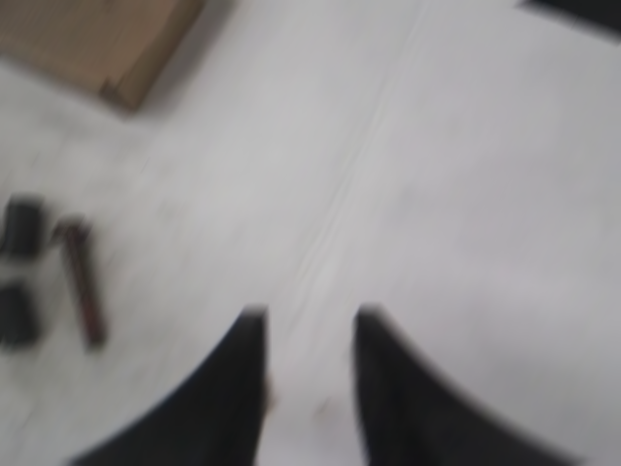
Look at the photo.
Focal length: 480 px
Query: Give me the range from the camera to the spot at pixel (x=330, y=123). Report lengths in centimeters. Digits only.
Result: 31.3
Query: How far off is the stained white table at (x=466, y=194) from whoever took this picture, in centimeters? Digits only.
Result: 30.1
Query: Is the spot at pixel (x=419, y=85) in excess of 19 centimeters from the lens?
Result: yes
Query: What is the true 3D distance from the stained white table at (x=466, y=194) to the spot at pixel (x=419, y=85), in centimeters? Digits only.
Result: 8.0
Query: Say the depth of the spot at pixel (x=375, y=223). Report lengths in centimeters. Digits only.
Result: 29.5
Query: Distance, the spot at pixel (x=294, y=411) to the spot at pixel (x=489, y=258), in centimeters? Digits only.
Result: 14.6
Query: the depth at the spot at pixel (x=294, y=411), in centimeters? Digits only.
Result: 26.6
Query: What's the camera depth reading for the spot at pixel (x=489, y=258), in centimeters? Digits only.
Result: 29.0
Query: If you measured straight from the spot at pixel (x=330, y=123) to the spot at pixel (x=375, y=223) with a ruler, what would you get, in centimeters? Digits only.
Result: 7.3
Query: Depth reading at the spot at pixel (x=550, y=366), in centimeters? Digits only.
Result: 27.4
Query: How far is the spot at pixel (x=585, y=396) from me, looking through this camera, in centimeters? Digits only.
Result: 27.0
